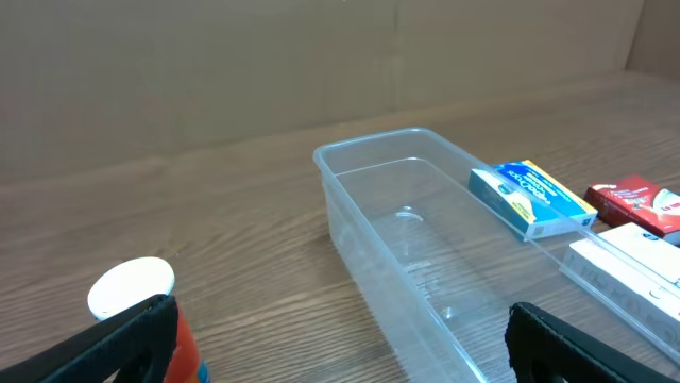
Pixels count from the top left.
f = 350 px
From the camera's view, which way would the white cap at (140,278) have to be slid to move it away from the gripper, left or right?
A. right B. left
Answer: B
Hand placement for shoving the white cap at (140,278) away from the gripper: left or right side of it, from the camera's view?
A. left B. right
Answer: B
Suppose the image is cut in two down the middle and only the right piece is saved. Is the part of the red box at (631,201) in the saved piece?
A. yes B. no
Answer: A
